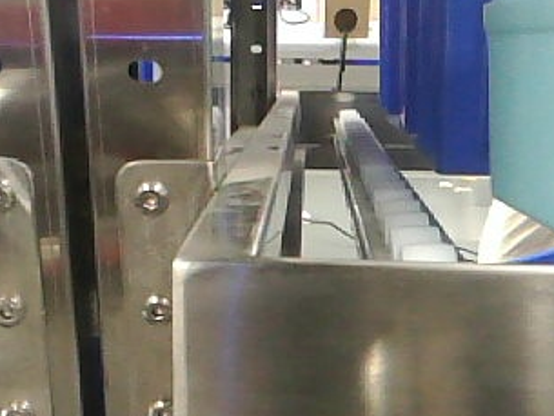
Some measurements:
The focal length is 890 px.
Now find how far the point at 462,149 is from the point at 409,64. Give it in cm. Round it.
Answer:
12 cm.
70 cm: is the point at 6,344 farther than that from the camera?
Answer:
No.
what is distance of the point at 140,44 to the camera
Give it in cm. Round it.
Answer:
33 cm.
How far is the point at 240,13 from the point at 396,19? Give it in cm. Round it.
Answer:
17 cm.
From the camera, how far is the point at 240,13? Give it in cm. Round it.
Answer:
91 cm.
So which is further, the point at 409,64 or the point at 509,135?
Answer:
The point at 409,64.
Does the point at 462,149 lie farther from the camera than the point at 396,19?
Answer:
No.
